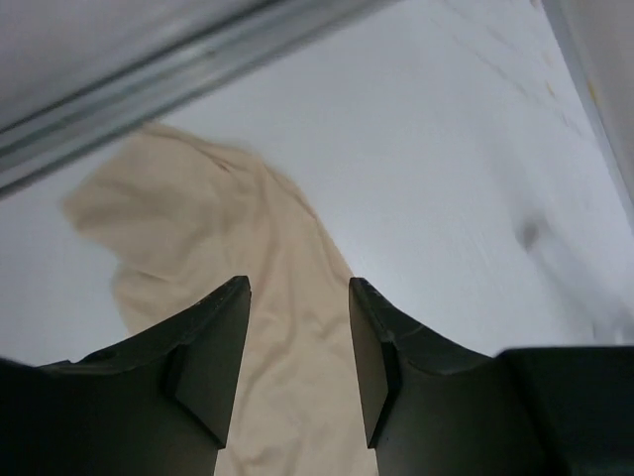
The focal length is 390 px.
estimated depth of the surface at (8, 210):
13 inches
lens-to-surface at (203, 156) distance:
14 inches
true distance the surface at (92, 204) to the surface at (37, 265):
3 inches
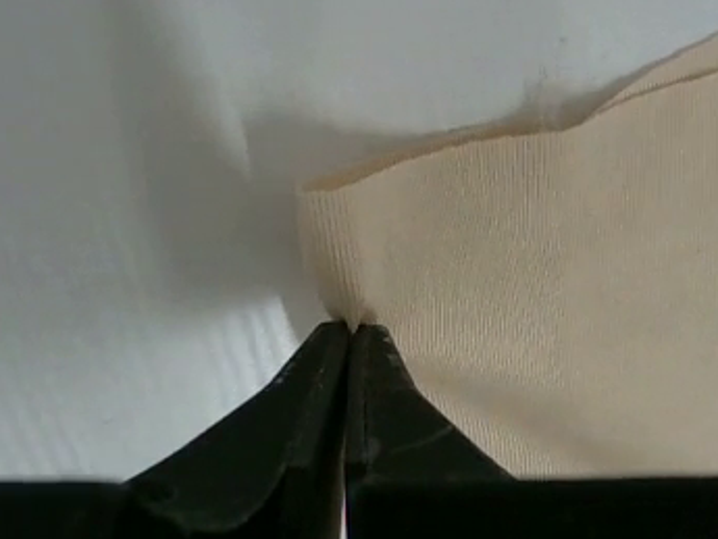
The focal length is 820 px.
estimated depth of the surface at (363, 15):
6 inches
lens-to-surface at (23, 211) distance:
6 inches
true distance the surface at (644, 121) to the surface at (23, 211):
5 inches
